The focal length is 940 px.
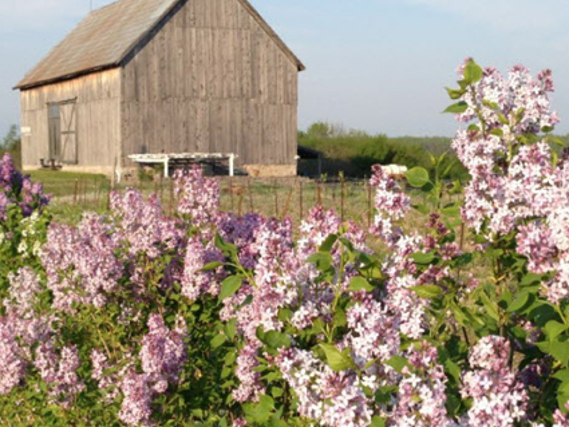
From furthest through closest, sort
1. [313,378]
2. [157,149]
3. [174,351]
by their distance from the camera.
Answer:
[157,149] → [174,351] → [313,378]

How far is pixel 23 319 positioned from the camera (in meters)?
3.92

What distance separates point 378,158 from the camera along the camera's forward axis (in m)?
41.0

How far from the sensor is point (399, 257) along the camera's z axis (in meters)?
2.63

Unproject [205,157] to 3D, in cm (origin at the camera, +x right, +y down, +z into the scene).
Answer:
(-253, -180, 3026)

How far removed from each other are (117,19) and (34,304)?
32.6 metres

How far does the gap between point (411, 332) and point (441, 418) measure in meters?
0.40

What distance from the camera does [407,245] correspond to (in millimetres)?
2626

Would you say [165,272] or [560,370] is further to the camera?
[165,272]

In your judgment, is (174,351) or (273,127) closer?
(174,351)

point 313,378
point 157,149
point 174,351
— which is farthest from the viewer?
point 157,149

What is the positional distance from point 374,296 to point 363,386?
26.5 inches

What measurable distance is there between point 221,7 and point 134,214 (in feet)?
91.1

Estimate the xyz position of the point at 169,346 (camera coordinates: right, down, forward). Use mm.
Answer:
(-407, 470, 3338)

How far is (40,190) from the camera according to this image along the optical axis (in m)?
7.50

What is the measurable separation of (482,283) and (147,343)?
51.0 inches

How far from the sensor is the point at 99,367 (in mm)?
3667

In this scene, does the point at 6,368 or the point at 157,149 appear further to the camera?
the point at 157,149

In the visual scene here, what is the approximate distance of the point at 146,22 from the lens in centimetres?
3010

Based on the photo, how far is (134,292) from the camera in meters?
3.74

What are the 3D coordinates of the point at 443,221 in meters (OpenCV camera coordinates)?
(0.46, 0.02, 2.69)

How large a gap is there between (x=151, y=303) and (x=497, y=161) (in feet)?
5.37

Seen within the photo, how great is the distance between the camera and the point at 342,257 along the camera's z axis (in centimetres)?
271
